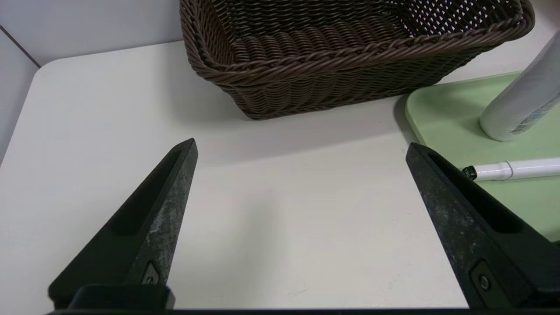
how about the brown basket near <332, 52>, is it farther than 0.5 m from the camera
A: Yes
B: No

B

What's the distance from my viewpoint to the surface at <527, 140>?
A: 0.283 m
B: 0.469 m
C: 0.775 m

A

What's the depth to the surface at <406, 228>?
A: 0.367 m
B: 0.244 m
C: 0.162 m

B

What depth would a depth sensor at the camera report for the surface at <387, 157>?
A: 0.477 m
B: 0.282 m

B

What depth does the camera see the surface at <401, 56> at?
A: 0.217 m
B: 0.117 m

A

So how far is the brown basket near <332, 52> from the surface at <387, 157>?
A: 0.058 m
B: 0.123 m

B

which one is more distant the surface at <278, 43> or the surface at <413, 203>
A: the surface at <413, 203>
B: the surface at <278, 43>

B

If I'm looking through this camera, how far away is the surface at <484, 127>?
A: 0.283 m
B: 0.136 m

A

